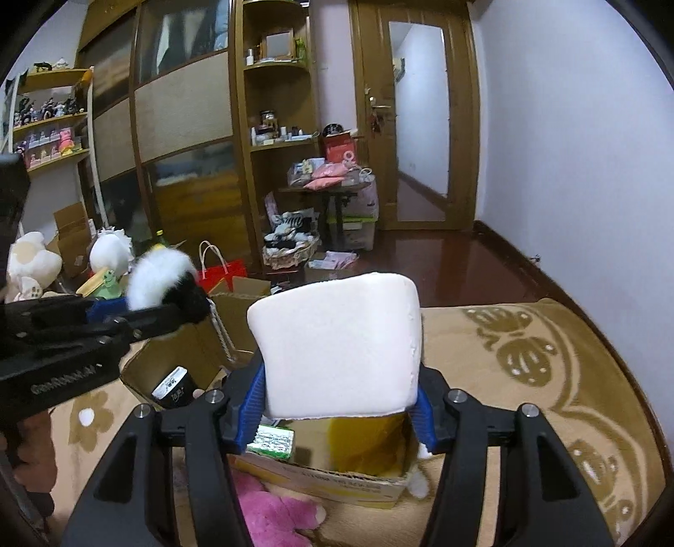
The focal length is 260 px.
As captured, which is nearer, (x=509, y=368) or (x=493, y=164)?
(x=509, y=368)

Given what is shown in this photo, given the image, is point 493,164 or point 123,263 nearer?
point 123,263

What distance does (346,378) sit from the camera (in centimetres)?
8.4

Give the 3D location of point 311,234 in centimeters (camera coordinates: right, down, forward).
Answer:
(-13.1, -24.2, 138.5)

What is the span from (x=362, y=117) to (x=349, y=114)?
3.40 inches

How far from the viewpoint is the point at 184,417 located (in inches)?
2.54

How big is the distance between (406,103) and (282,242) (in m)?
1.314

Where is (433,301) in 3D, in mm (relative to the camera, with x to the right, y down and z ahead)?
(465, 107, 1183)

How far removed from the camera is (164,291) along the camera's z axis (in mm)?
136

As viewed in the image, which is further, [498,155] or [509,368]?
[498,155]

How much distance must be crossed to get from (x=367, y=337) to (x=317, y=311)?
0.020 meters

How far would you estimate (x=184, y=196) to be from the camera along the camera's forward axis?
4.180ft

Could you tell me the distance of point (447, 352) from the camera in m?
0.300

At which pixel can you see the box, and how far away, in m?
(332, 480), 0.112 m

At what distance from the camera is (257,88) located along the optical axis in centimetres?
103.4

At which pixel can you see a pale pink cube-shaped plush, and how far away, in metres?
(337,343), 0.088 metres

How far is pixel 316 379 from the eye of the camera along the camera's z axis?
0.087 m

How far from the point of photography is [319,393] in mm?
85

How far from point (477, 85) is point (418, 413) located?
7.009 feet
